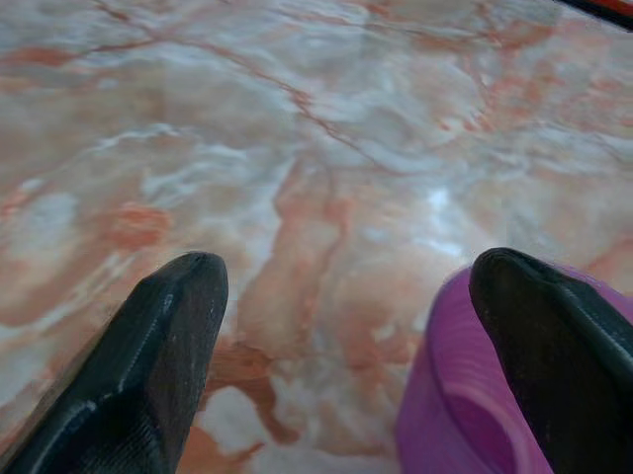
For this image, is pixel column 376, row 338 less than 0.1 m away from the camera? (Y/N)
N

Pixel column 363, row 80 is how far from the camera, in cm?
Depth: 40.5 cm.

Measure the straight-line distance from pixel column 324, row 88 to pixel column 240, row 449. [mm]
Around 323 mm.

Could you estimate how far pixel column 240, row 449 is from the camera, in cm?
The camera is 16.1 cm from pixel column 240, row 449.

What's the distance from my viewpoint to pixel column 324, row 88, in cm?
Around 38.6 cm.

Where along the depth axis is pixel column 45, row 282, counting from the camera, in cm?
About 20.9 cm from the camera.

